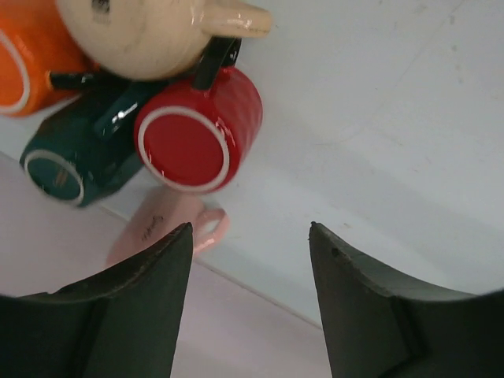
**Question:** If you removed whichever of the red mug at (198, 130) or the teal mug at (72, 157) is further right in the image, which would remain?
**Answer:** The teal mug.

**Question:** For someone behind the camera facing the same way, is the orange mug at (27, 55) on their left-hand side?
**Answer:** Yes.

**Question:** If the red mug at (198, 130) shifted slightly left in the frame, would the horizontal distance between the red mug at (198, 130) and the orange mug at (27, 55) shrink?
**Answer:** Yes.

